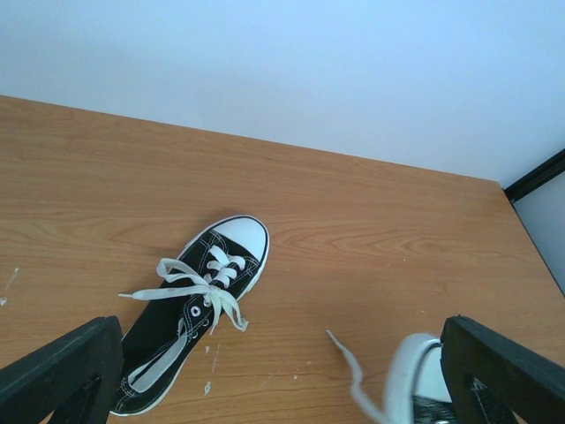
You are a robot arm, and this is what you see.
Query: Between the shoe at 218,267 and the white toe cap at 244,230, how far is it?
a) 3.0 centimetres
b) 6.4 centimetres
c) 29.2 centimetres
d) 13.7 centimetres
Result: b) 6.4 centimetres
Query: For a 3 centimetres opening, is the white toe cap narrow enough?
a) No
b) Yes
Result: a) No
